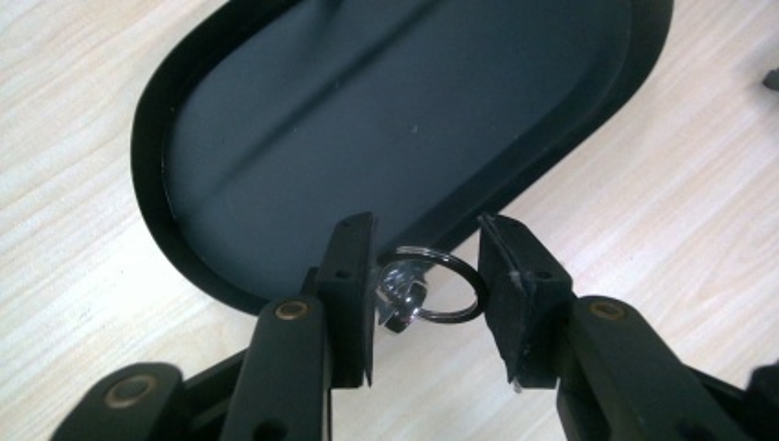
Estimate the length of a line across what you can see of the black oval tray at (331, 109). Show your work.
Real size ~ 22.2 cm
Edge pixels: (133, 156), (563, 156)
Size in pixels = 563 - 133 = 430 px
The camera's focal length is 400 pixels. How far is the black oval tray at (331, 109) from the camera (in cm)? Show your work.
Distance = focal length * real size / size in pixels = 400 * 22.2 / 430 = 20.7 cm
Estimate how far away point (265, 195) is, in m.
0.21
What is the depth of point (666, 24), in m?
0.22
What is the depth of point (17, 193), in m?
0.20
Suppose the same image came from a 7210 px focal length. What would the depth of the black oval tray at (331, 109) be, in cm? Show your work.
Distance = focal length * real size / size in pixels = 7210 * 22.2 / 430 = 372.2 cm
